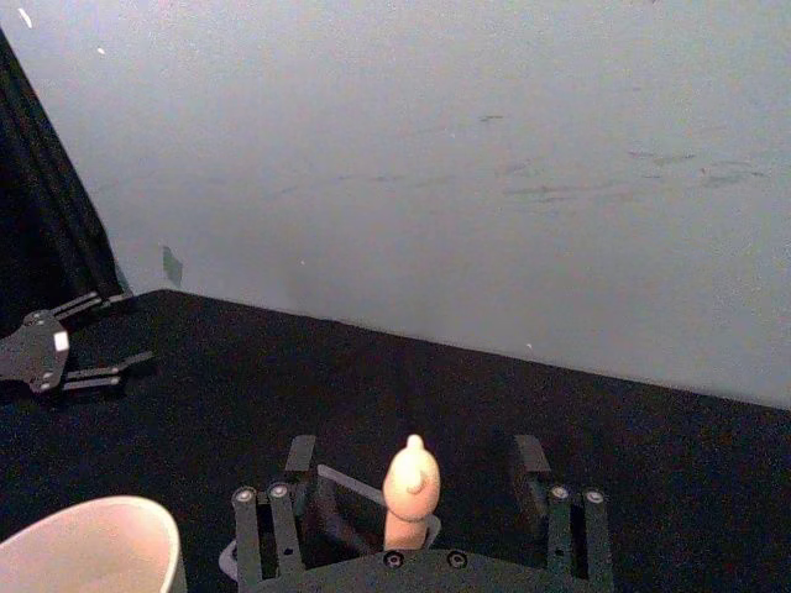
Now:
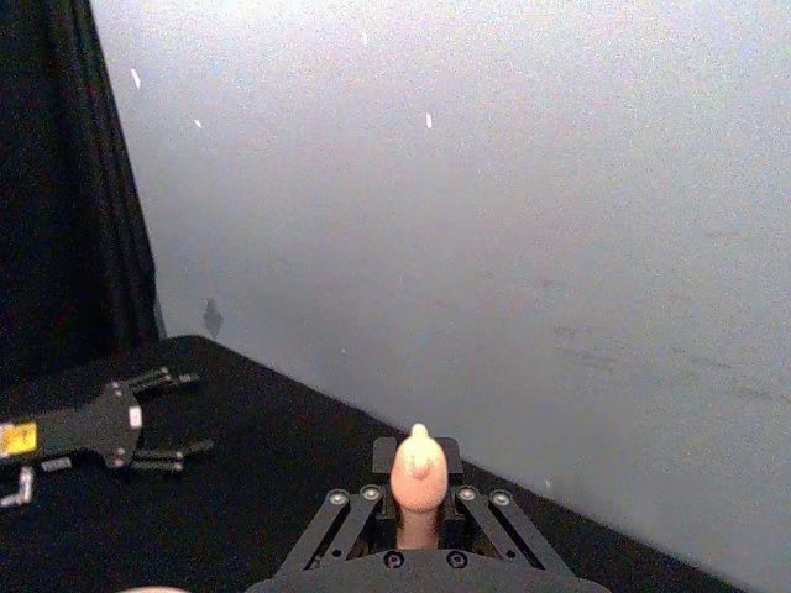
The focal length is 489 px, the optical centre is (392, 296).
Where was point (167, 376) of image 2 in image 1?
[96, 299]
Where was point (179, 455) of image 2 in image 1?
[115, 370]
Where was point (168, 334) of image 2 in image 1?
[134, 293]
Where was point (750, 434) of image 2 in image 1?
[728, 229]
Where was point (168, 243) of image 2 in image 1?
[109, 198]
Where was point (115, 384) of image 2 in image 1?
[36, 315]
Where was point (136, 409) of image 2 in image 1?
[62, 334]
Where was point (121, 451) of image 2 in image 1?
[47, 375]
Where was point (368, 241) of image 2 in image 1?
[299, 130]
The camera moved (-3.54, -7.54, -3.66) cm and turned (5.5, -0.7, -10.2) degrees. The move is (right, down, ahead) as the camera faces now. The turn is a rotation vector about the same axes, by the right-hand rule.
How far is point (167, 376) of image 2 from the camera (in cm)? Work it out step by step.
Same point in image 1: (96, 299)
Lens distortion: small
With the camera's turn undone = (96, 299) rotated by (-5.5, 0.7, 10.2) degrees = (104, 294)
Parallax in y = 294 - 376 = -82 px
Pixels from centre = 294 - 296 = -2 px
Depth = (focal length * move down - pixels from centre * move ahead) / parallax = (489 * (-7.54) - (-2) * (-3.66)) / (-82) = (-3687.06 - 7.32) / (-82) = -3694.38 / (-82) = 45.1 cm
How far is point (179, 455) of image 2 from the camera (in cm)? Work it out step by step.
Same point in image 1: (115, 370)
Lens distortion: small
With the camera's turn undone = (115, 370) rotated by (-5.5, 0.7, 10.2) degrees = (106, 367)
Parallax in y = 367 - 455 = -88 px
Pixels from centre = 367 - 296 = 71 px
Depth = (focal length * move down - pixels from centre * move ahead) / parallax = (489 * (-7.54) - 71 * (-3.66)) / (-88) = (-3687.06 - (-259.86)) / (-88) = -3427.2 / (-88) = 38.9 cm
